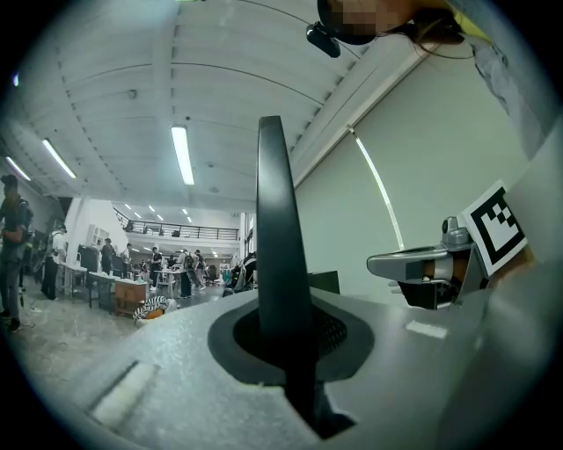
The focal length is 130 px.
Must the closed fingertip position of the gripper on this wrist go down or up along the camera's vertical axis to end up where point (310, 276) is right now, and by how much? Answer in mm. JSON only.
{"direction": "down", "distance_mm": 324}

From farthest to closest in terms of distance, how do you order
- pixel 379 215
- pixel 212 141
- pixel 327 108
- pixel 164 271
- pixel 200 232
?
pixel 200 232, pixel 164 271, pixel 212 141, pixel 327 108, pixel 379 215

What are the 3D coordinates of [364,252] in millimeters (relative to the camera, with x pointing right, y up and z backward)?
(793, -286, -1172)

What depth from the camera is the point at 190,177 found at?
1797 millimetres

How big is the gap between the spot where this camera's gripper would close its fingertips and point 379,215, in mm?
1294

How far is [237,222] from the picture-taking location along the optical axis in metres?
5.803

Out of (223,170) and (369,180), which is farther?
(223,170)

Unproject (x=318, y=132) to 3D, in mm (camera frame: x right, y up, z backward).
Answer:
(468, 1214, -1533)

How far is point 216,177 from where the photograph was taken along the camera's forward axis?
2.407 meters

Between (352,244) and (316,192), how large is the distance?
94.8cm

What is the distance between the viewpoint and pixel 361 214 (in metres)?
1.234

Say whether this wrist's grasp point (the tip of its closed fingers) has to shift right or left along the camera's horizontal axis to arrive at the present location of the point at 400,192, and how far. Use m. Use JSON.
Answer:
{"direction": "right", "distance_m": 0.960}

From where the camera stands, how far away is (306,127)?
1.608m

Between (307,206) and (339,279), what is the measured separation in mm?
1203

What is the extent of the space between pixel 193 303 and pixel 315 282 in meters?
3.285

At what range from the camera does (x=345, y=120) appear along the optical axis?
1275 mm

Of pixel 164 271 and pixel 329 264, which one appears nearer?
pixel 329 264

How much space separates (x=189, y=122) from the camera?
4.137 feet

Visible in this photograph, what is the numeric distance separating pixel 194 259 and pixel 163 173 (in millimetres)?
2512

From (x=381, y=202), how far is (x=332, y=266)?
913 millimetres

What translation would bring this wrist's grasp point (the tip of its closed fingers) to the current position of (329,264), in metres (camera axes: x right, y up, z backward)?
(0.568, -0.457, -1.473)

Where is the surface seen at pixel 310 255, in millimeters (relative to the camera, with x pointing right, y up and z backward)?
(409, -476, -1933)

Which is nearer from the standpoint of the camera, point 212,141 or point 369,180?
point 369,180

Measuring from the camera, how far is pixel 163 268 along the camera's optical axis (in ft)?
9.076

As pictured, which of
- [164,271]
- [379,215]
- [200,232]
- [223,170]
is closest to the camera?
[379,215]

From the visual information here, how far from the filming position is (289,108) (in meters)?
1.321

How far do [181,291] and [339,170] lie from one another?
4.495 m
